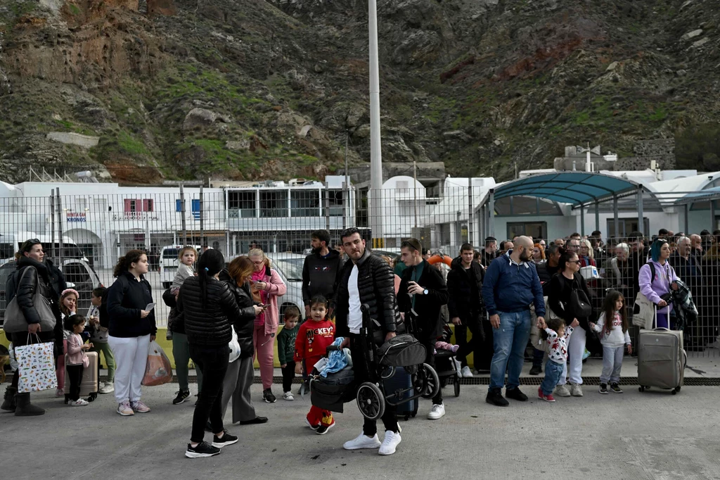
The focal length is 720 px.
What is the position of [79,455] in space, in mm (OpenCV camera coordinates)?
(-2396, 1837, 6164)

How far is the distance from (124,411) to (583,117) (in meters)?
73.2

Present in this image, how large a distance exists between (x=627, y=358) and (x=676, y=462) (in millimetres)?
4523

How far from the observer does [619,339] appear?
26.4ft

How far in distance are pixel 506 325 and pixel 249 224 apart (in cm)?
540

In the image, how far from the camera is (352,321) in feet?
19.9

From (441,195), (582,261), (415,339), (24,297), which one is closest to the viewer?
(415,339)

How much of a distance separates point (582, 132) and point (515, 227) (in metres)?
50.8

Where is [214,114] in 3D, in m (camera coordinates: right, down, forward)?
(-15.93, -13.77, 79.06)

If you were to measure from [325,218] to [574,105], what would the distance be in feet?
243

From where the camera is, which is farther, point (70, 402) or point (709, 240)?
point (709, 240)

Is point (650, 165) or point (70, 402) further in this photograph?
point (650, 165)

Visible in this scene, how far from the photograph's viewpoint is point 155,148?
77188 mm

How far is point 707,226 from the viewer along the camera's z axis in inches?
832

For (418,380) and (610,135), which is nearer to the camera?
(418,380)

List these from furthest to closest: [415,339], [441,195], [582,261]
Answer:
1. [441,195]
2. [582,261]
3. [415,339]

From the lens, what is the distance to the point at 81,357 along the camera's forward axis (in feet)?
26.4

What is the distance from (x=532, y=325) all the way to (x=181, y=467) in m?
4.52

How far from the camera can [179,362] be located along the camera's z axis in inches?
307

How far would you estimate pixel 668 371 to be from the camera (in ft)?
25.4

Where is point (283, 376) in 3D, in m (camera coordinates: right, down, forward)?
(-0.90, 1.60, 8.45)

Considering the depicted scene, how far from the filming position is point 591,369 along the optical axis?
9.25 metres

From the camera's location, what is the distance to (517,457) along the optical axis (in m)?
5.79
